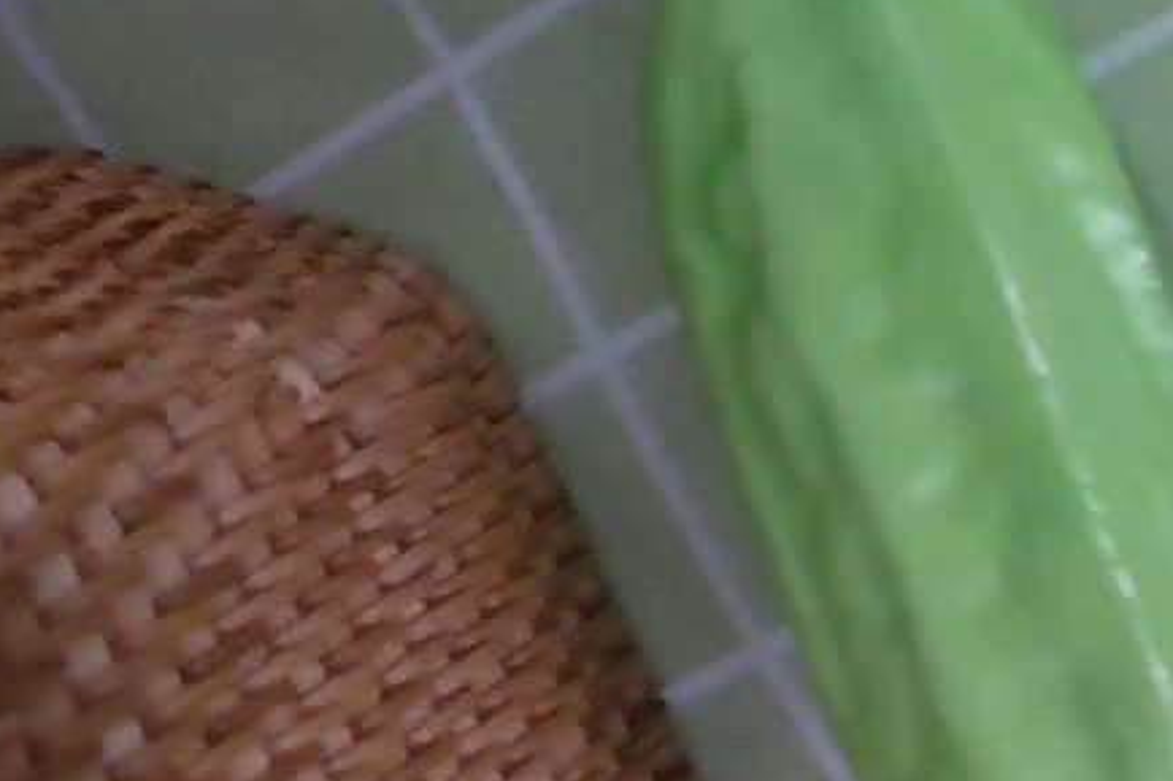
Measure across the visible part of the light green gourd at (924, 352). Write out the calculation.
Actual span ~ 4.8 cm
Opposite edges: (726, 431), (1156, 262)
Span in pixels = sqrt((1156 - 726)**2 + (431 - 262)**2) = 462 px
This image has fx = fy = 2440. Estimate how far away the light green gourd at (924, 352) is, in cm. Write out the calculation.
Distance = focal length * actual span / span in pixels = 2440 * 4.8 / 462 = 25.4 cm
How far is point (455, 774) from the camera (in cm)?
24.0
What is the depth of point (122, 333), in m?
0.236
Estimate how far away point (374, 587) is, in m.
0.245
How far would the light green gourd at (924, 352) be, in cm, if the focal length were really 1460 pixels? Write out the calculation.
Distance = focal length * actual span / span in pixels = 1460 * 4.8 / 462 = 15.2 cm
